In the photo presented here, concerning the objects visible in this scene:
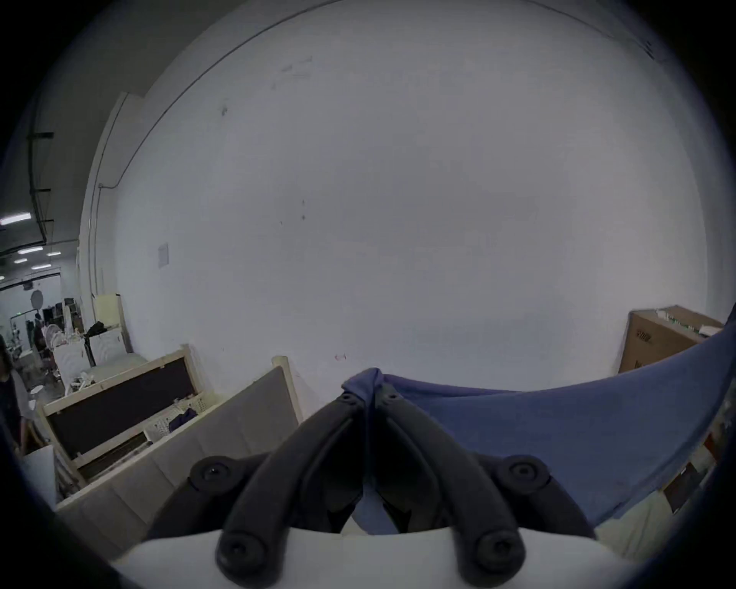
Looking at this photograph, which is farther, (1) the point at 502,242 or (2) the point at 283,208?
(2) the point at 283,208

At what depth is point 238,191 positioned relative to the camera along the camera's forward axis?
0.830 metres

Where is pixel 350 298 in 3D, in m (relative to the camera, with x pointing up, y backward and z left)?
(-0.009, -0.759, 0.063)

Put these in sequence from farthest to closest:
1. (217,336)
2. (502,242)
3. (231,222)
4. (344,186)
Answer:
(217,336)
(231,222)
(344,186)
(502,242)

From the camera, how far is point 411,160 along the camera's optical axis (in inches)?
24.42

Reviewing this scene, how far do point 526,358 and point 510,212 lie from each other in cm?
50.1

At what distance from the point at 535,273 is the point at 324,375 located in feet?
2.858

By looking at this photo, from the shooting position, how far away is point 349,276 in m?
0.748

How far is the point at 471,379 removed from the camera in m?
0.686

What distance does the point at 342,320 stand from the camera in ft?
2.562

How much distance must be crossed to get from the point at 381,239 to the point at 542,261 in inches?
21.54

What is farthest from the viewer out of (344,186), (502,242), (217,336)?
(217,336)

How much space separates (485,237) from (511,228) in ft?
0.309

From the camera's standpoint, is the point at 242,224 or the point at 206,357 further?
the point at 206,357

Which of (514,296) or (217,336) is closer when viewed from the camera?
(514,296)

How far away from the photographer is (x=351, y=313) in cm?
76.8

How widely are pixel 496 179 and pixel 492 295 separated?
378mm

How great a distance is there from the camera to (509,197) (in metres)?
0.555

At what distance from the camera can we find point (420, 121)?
579 mm

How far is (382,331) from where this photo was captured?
747 mm

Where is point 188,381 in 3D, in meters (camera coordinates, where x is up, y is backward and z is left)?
(-0.576, -1.062, 1.204)

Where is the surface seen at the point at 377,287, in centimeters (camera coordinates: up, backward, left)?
(2.7, -72.7, -3.0)

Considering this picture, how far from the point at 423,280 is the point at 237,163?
1015 mm
